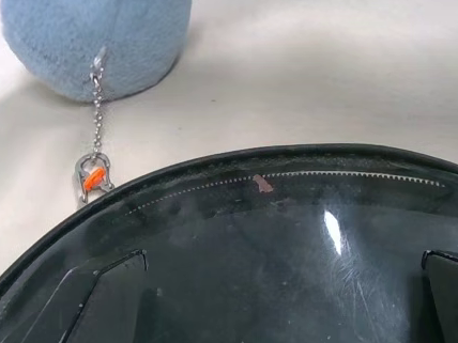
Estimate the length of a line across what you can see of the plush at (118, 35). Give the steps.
Real size ≈ 6.8 cm
Opposite edges: (4, 35), (185, 35)
Apparent size = 185 − 4 = 181 px
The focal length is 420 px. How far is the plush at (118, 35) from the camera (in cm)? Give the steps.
Depth = focal length × real size / apparent size = 420 × 6.8 / 181 = 15.8 cm
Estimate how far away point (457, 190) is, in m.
0.110
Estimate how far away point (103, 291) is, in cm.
7.5
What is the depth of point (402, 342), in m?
0.095
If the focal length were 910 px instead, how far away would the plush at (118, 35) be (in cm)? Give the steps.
Depth = focal length × real size / apparent size = 910 × 6.8 / 181 = 34.2 cm
